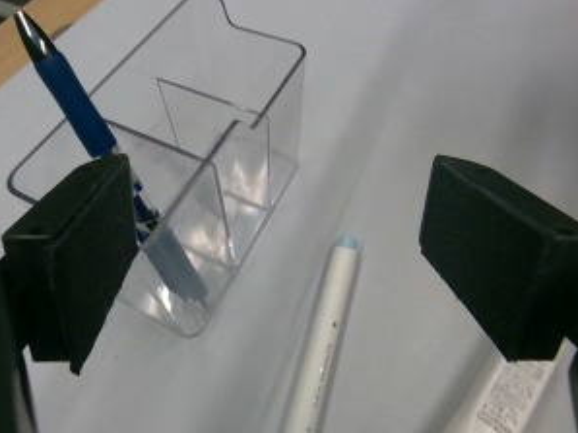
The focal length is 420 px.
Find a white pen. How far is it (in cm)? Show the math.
Location: (324, 336)
Opposite edges: (308, 332), (340, 341)
Size in the image = sqrt((340 - 308)**2 + (341 - 332)**2) = 33 px
Actual size ~ 1.5 cm
Distance = focal length * actual size / size in the image = 420 * 1.5 / 33 = 19.1 cm
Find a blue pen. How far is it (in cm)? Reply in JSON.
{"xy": [72, 103], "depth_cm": 14.7}
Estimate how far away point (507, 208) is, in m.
0.08
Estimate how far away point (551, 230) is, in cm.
7.1
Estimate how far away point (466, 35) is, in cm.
32.3
